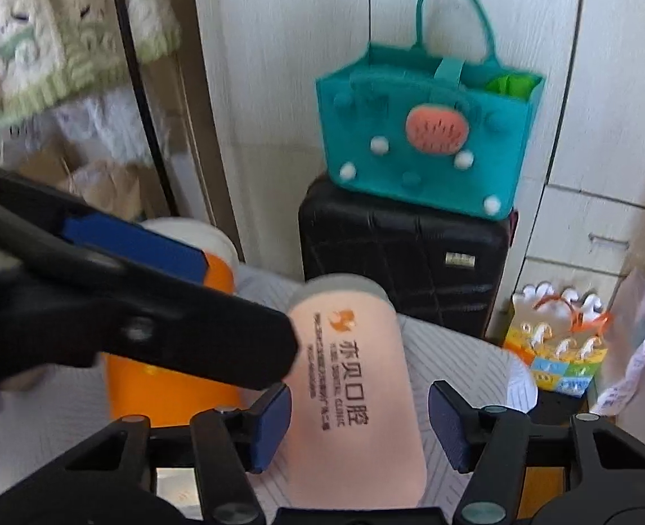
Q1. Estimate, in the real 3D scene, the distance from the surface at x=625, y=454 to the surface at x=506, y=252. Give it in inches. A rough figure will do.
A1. 23 in.

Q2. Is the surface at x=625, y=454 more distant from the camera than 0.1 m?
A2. No.

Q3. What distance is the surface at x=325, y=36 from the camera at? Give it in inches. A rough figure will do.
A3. 27 in.

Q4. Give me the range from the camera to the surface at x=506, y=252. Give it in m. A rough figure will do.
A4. 0.61 m.

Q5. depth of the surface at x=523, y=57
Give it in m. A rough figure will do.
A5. 0.58 m.

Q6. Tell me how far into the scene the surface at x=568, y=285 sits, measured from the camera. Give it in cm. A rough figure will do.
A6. 85 cm.

